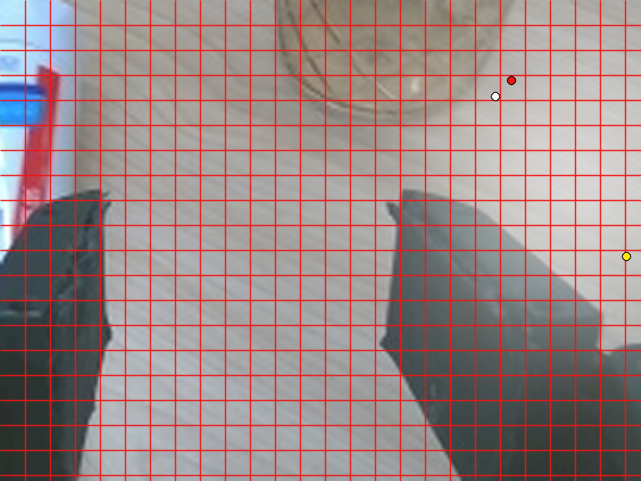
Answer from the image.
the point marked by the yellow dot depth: 212 mm
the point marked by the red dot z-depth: 249 mm
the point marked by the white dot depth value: 245 mm
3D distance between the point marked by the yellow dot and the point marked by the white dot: 66 mm
